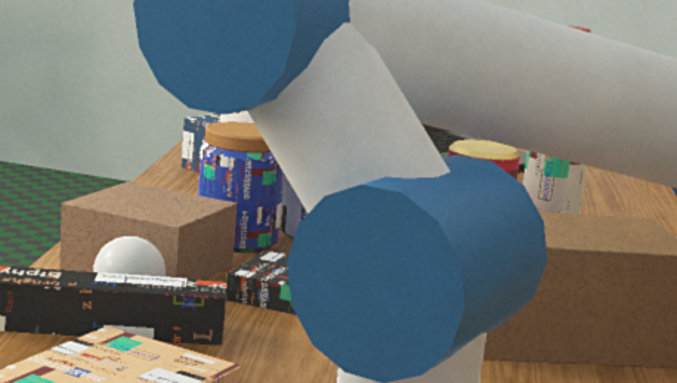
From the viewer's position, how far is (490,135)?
2.526ft

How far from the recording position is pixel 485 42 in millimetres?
734

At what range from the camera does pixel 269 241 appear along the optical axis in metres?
1.21

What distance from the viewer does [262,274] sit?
1060mm

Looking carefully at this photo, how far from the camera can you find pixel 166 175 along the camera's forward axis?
4.848 feet

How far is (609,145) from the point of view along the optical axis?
2.553ft

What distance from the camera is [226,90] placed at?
0.69 meters

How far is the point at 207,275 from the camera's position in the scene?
111.3 cm

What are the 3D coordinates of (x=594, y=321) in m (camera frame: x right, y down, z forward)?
(0.199, 0.101, 0.980)
